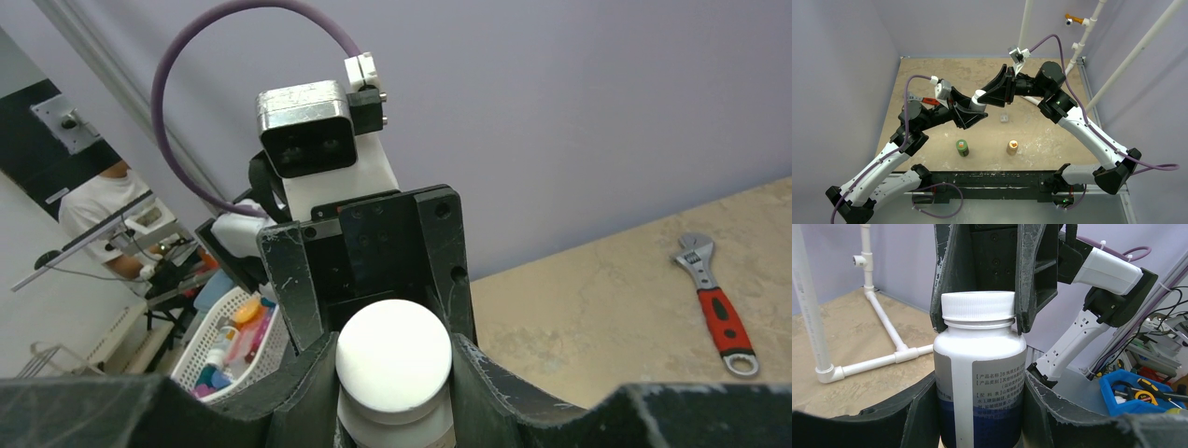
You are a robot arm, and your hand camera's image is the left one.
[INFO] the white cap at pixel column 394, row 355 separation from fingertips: 1.4 cm.
